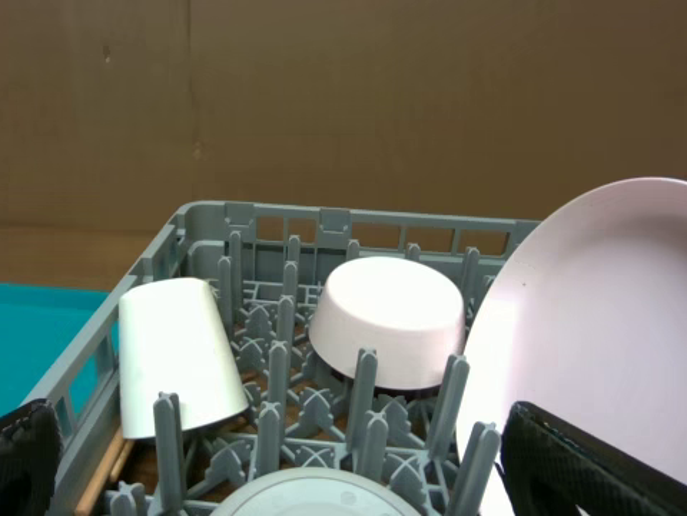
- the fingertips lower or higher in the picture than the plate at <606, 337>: Lower
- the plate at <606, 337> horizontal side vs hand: Right
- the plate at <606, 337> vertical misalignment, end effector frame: Down: 71 millimetres
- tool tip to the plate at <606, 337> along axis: 135 millimetres
